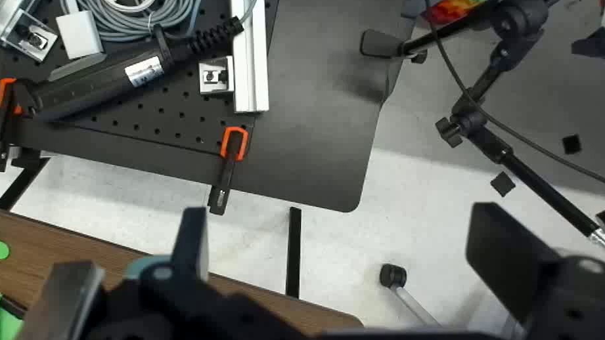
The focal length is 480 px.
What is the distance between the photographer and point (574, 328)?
92mm

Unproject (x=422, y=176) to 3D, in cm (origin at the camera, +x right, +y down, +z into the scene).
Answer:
(33.6, 1.8, 139.6)

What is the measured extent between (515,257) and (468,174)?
4.402 ft

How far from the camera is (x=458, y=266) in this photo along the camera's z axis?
1.421 metres

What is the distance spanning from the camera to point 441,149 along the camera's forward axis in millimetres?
1404

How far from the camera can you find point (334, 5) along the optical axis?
61.7 cm

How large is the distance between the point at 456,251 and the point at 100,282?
4.633 ft

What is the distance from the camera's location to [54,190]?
1300 millimetres

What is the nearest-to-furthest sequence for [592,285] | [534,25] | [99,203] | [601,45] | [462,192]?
[592,285] → [534,25] → [601,45] → [99,203] → [462,192]

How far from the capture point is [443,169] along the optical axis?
1.405 metres

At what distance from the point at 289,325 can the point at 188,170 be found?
0.529 metres

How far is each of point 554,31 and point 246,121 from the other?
3.971ft

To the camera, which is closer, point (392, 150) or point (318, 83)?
point (318, 83)

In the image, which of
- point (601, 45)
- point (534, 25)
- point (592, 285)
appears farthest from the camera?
point (601, 45)

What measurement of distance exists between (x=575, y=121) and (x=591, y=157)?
0.386ft

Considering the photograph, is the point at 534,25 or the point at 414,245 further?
the point at 414,245

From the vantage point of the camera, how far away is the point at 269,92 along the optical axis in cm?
60.9

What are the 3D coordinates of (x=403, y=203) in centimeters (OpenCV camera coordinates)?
(28.2, 9.5, 138.9)

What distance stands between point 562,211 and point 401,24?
0.956 ft

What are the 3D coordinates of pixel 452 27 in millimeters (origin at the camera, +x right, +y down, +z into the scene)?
(155, -148, 518)

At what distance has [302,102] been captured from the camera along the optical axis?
2.023 ft

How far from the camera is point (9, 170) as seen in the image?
1308 mm

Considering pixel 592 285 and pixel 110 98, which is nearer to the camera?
pixel 592 285
